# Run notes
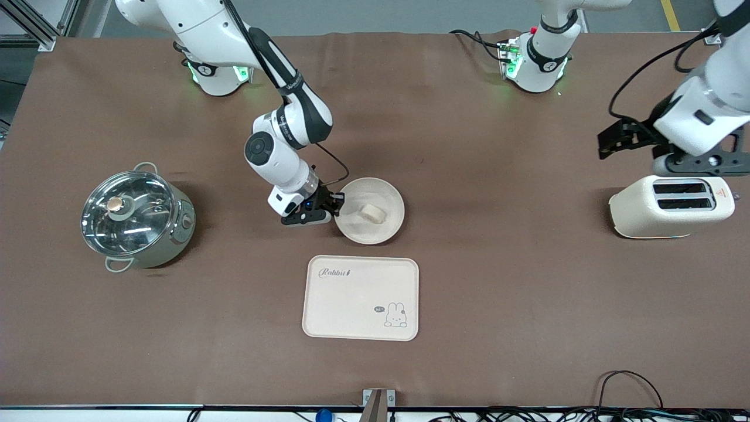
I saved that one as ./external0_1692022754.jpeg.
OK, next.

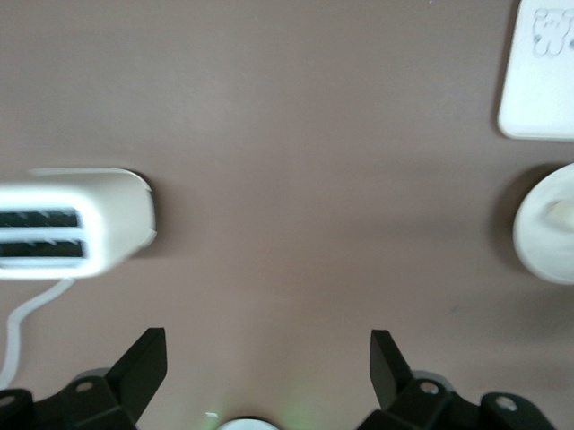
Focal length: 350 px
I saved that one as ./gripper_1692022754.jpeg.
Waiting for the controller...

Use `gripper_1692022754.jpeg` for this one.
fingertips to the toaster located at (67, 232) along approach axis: 0.292m
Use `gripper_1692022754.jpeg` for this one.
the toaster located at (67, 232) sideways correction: 0.283m to the left
